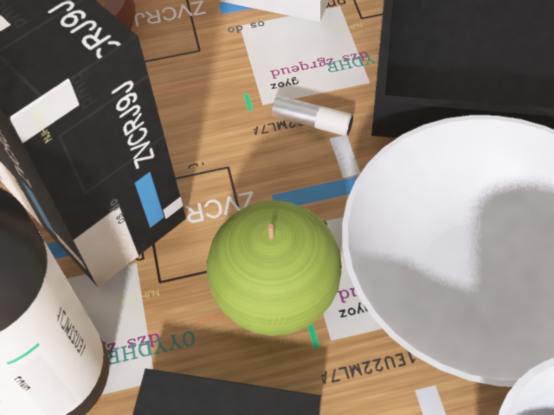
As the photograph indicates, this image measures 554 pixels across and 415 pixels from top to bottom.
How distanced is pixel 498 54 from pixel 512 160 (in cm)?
10.5

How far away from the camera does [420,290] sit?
43.5cm

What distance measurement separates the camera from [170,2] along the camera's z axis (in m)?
0.57

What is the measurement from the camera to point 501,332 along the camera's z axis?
0.42 m

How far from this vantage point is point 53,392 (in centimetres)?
37.1

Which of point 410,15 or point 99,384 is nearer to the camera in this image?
point 99,384

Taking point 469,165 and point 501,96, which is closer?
point 469,165

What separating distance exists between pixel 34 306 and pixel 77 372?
0.235ft

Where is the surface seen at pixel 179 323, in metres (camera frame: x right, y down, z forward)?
(-0.053, 0.064, 0.435)

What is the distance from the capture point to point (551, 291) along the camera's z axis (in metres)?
0.43

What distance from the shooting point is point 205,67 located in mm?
534

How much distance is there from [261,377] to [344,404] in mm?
45

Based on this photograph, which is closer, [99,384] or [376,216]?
[99,384]

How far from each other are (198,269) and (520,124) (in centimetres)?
19.8

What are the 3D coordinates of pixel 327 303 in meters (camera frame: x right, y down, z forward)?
(0.026, 0.049, 0.402)

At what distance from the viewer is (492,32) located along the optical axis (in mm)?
536

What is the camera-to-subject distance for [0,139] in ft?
1.24
